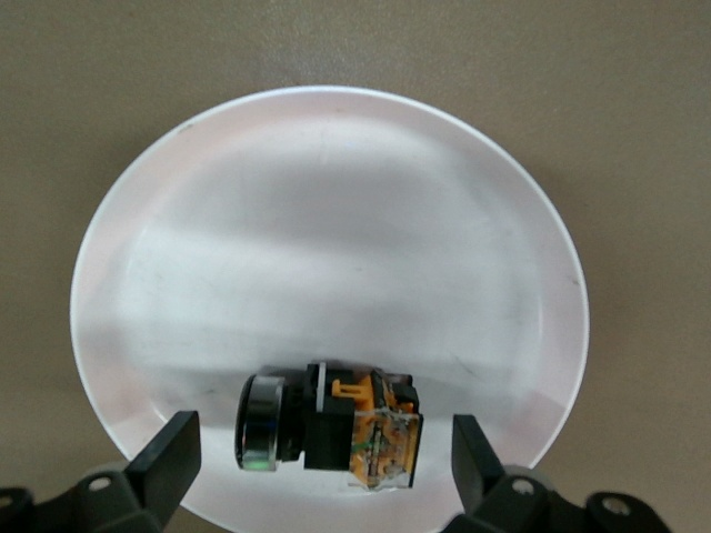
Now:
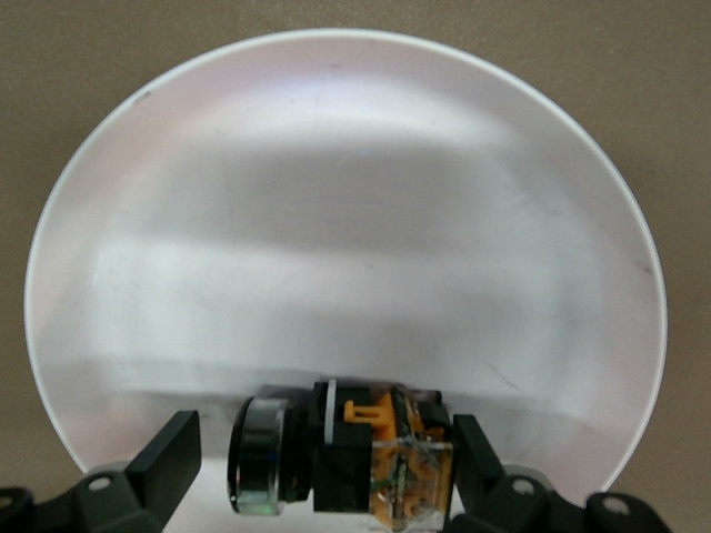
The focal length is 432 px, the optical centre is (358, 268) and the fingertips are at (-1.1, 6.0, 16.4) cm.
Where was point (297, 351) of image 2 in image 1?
[293, 336]
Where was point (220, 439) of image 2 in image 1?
[224, 411]
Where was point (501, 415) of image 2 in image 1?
[461, 396]
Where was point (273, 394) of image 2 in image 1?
[273, 373]
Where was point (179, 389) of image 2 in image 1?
[192, 365]
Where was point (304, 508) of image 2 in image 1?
[296, 465]
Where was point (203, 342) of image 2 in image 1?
[215, 326]
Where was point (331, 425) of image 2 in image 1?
[322, 398]
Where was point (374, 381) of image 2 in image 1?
[357, 364]
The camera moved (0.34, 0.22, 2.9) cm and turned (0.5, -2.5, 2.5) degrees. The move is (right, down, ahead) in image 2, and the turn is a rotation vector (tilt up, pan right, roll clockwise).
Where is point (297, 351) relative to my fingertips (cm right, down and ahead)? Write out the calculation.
In image 1: (293, 336)
Lens distortion: small
With the camera's turn undone = (293, 336) rotated by (-0.5, 2.5, -2.5) degrees = (315, 342)
Parallax in x = 315 − 297 = 18 px
Pixels from centre = 315 − 358 = -43 px
Depth = (focal length × move right − pixels from centre × move ahead) / parallax = (432 × 0.34 − (-43) × 2.9) / 18 = (146.88 − (-124.7)) / 18 = 271.58 / 18 = 15.1 cm
Right of the camera = (x − centre x) × depth / focal length = (297 − 358) × 15.1 / 432 = -2.1 cm
Down from the camera = (y − centre y) × depth / focal length = (351 − 268) × 15.1 / 432 = 2.9 cm
From the fingertips = (right, down, depth) − fingertips = (-2.1, 2.9, 15.1) − (-1.1, 6.0, 16.4) = (-1.0, -3.1, -1.3) cm
Between the fingers? no
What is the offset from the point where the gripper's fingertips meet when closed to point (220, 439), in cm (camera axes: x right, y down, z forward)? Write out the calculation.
In image 1: (224, 411)
Lens distortion: small
With the camera's turn undone = (224, 411) rotated by (-0.5, 2.5, -2.5) degrees = (250, 419)
Parallax in x = 250 − 220 = 30 px
Pixels from centre = 250 − 358 = -108 px
Depth = (focal length × move right − pixels from centre × move ahead) / parallax = (432 × 0.34 − (-108) × 2.9) / 30 = (146.88 − (-313.2)) / 30 = 460.08 / 30 = 15.3 cm
Right of the camera = (x − centre x) × depth / focal length = (220 − 358) × 15.3 / 432 = -4.9 cm
Down from the camera = (y − centre y) × depth / focal length = (439 − 268) × 15.3 / 432 = 6.1 cm
From the fingertips = (right, down, depth) − fingertips = (-4.9, 6.1, 15.3) − (-1.1, 6.0, 16.4) = (-3.8, 0.1, -1.1) cm
Between the fingers? maybe
